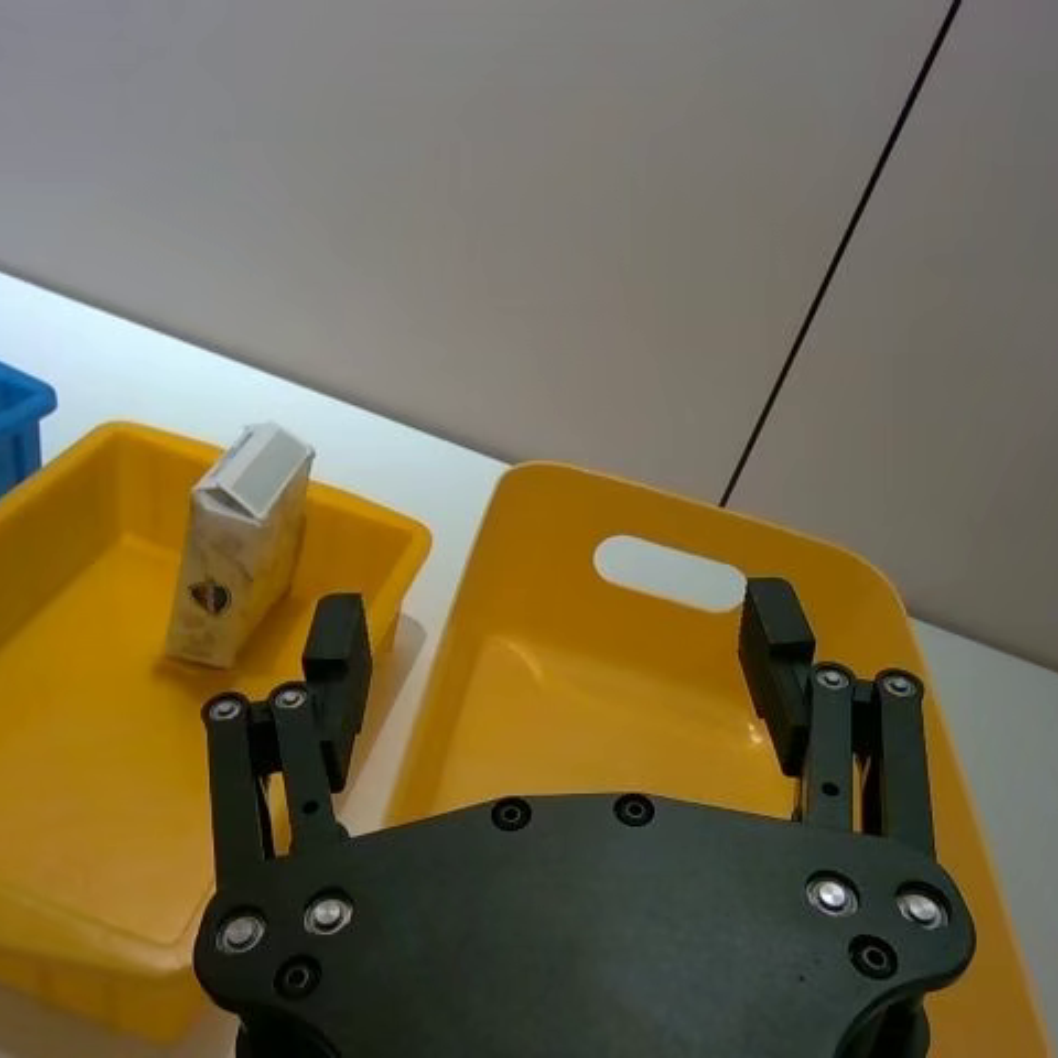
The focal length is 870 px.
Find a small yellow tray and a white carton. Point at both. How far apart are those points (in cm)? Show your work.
Small yellow tray: at (12, 792), depth ≈ 34.5 cm
White carton: at (245, 505), depth ≈ 36.1 cm
Offset in the image plane ≈ 14.6 cm
Depth offset = 36.1 − 34.5 = 1.6 cm
Straight-line distance = √(offset in the image plane² + depth offset²) = √(14.6² + 1.6²) = 14.7 cm
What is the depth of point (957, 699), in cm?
55.8
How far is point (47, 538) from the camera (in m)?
0.408
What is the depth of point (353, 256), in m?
0.597
